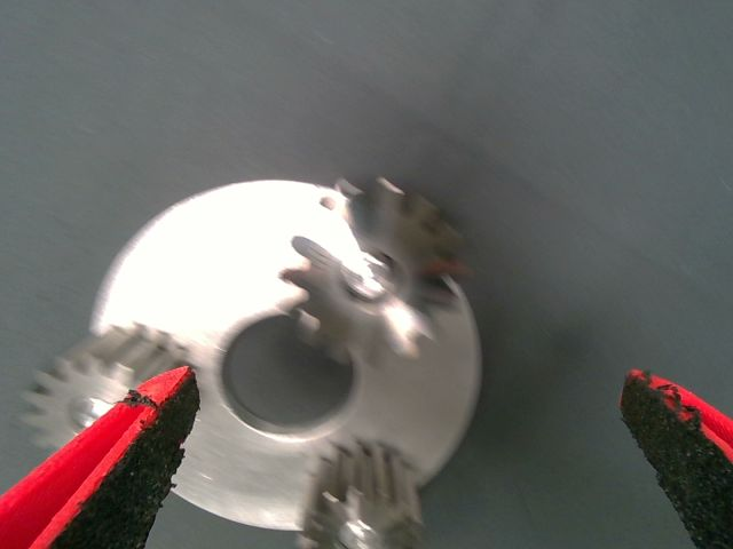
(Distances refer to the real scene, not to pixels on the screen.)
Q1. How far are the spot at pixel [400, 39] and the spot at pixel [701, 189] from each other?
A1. approximately 11.5 cm

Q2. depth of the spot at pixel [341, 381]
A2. approximately 16.2 cm

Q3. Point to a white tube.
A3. white tube not visible

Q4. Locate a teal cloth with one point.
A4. not in view

